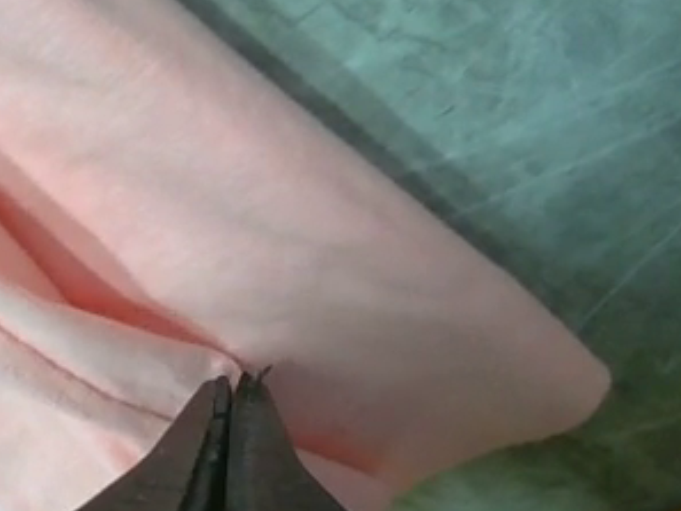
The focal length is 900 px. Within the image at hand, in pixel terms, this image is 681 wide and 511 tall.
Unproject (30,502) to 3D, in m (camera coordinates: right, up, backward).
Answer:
(-0.065, -0.052, -0.183)

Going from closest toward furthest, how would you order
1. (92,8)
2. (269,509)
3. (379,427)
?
(269,509) < (92,8) < (379,427)

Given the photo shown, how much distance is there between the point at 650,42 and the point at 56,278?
9.8cm

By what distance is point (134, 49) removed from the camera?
0.119 meters

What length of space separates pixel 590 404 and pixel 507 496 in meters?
0.030

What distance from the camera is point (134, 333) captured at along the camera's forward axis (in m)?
0.152

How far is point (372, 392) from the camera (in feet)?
0.514

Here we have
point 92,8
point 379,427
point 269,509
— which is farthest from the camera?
point 379,427

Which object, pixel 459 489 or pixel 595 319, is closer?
pixel 595 319

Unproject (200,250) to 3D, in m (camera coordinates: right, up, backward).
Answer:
(-0.022, 0.001, -0.141)

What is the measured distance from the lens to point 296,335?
0.491 ft

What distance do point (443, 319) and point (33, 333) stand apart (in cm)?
7.0

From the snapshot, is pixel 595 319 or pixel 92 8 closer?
pixel 92 8

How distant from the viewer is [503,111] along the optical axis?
0.418 feet

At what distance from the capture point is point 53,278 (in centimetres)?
15.0

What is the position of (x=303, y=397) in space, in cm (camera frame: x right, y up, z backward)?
(-0.7, -2.5, -15.9)

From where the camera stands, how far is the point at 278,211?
0.133m

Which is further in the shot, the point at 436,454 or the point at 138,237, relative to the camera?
the point at 436,454

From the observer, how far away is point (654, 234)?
5.40 inches

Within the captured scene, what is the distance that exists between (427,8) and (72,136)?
0.053m

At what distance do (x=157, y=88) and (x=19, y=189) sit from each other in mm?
33

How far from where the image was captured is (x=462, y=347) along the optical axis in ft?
0.483

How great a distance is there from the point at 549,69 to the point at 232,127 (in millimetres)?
43
